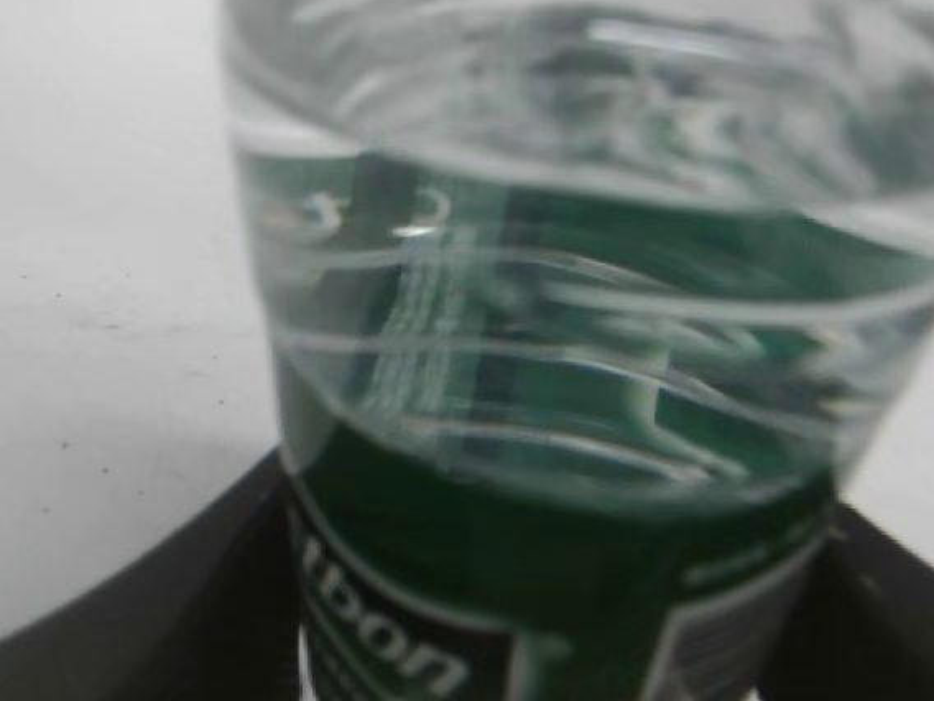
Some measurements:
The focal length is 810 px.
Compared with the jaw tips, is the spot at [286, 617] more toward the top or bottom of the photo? bottom
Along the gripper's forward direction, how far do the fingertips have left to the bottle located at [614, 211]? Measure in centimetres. roughly 15.1 centimetres
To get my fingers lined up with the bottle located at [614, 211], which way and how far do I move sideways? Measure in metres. 0.029 metres to the right
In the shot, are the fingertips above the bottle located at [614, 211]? no
